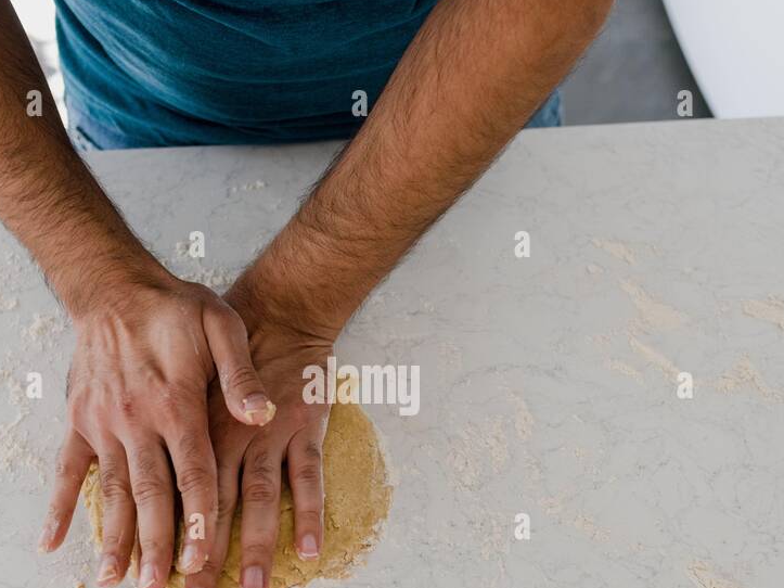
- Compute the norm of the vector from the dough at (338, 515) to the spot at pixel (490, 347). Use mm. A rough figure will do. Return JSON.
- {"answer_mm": 161}
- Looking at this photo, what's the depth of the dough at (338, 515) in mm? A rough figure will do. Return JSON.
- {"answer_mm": 847}
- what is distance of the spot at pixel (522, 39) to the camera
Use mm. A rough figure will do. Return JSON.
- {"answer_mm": 804}
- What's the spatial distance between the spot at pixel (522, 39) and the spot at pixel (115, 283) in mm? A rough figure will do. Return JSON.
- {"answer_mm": 300}
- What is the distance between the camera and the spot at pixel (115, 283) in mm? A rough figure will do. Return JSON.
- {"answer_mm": 887}
